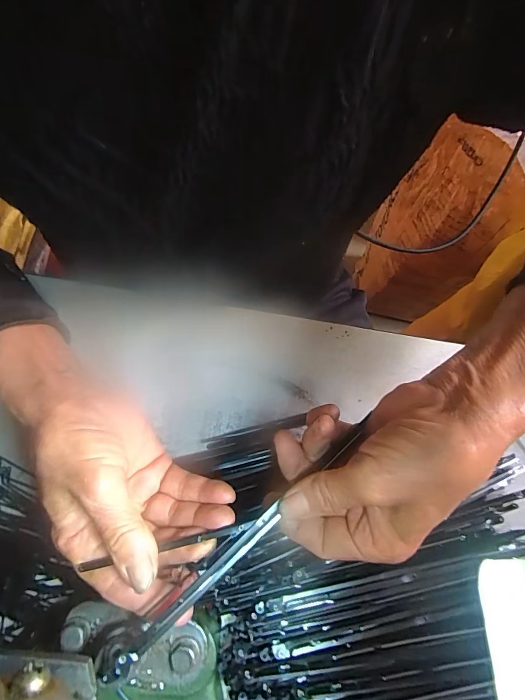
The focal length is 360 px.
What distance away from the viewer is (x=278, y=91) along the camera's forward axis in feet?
0.48

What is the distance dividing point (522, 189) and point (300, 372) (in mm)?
485

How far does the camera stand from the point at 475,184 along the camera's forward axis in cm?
57.9

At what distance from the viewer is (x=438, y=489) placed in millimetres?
153

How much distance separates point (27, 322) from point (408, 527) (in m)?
0.25

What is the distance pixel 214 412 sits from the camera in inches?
10.83

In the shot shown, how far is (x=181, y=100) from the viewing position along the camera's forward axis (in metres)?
0.14

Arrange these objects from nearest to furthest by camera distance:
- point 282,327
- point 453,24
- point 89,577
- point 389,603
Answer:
1. point 453,24
2. point 89,577
3. point 389,603
4. point 282,327

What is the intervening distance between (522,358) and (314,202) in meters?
0.13

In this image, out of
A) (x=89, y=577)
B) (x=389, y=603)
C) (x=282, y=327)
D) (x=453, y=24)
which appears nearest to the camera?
(x=453, y=24)

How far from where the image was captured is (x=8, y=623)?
222 millimetres

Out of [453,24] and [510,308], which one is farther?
[510,308]

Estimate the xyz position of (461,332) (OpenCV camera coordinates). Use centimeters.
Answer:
(28.6, -2.6, 51.5)

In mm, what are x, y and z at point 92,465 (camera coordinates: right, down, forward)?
(-86, 59, 181)

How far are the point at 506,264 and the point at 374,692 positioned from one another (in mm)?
494

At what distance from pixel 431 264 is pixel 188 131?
2.432 feet

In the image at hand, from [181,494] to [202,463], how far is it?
4.3 cm

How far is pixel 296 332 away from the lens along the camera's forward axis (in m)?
0.30

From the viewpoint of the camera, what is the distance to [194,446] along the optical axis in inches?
10.41

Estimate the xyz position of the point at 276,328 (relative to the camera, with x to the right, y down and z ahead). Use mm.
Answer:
(12, -18, 297)

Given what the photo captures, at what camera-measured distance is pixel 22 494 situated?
0.25 m

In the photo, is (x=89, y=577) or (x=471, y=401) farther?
(x=89, y=577)

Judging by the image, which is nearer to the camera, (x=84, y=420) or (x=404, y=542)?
(x=404, y=542)
